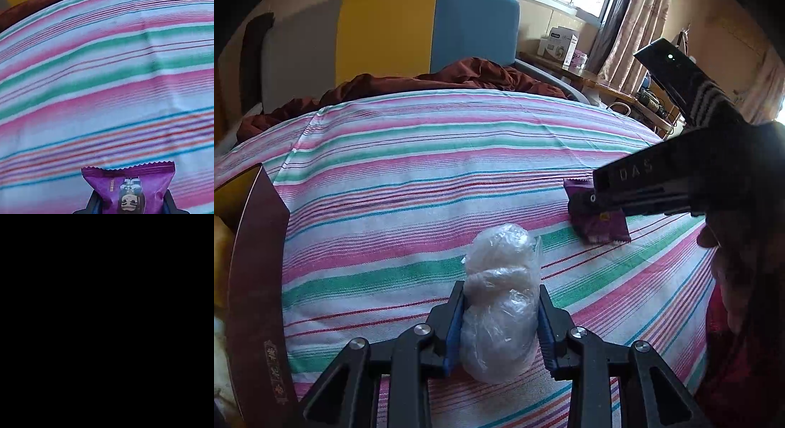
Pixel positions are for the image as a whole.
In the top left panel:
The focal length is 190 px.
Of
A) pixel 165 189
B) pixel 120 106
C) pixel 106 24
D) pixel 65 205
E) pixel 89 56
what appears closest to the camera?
pixel 165 189

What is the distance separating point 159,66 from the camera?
162 mm

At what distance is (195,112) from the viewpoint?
132mm

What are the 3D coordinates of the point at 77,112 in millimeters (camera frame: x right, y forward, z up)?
(-26, 161, -4)

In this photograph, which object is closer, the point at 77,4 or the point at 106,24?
the point at 106,24

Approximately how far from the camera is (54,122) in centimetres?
16.3

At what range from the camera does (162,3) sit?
0.210 metres

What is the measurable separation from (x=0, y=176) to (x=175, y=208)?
0.159 meters

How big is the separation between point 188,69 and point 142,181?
11.0cm

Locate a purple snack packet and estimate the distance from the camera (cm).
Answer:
(132,191), 8.8 cm

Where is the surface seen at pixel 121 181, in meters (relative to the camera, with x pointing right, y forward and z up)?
(0.007, 0.095, -0.040)

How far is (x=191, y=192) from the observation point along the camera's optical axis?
105 mm

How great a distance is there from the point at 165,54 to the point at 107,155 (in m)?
0.107

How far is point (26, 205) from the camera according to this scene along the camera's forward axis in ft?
0.434

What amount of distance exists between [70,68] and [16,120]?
77mm

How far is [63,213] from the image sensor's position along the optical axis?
0.400 feet

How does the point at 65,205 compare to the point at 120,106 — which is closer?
the point at 65,205

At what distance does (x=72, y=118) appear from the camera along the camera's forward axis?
159mm
